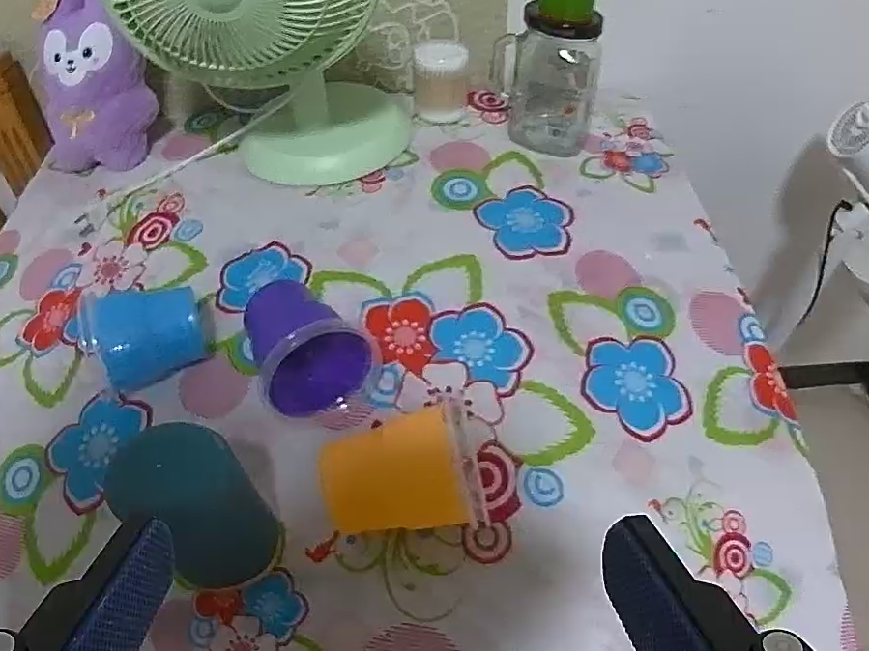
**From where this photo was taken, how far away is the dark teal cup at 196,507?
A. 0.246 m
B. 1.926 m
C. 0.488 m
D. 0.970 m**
A

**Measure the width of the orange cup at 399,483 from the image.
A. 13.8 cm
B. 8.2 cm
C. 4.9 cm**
B

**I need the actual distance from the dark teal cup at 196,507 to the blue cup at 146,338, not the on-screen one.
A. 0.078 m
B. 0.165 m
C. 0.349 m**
B

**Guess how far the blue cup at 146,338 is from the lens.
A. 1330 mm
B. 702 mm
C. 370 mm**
C

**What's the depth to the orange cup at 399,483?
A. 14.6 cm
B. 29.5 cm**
B

